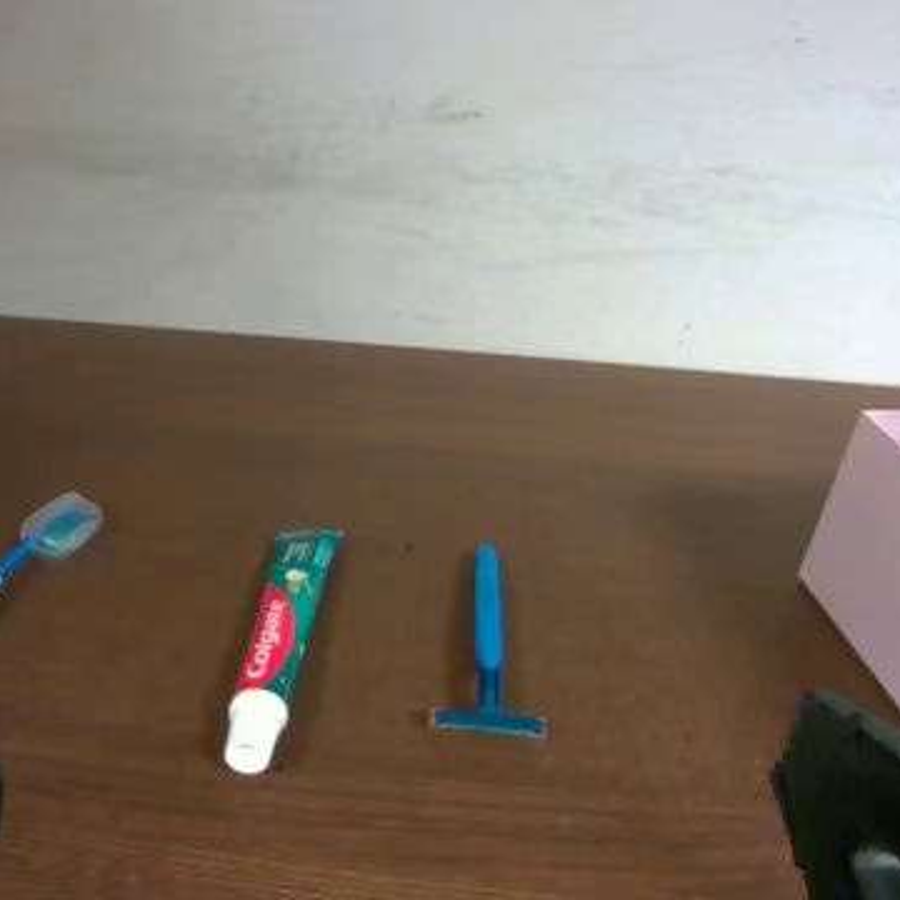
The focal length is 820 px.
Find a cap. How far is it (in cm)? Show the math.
Pixel: (258, 713)
Opposite edges: (250, 774), (261, 690)
Span in pixels = √((261 − 250)² + (774 − 690)²) = 85 px
True span ≈ 2.8 cm
Depth = focal length × true span ÷ span in pixels = 820 × 2.8 ÷ 85 = 27.0 cm
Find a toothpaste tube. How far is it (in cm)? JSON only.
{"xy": [303, 548], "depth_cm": 38.0}
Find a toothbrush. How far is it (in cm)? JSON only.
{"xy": [63, 523], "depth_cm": 39.1}
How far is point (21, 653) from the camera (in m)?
0.332
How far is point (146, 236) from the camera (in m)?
0.605
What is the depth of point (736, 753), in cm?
30.6
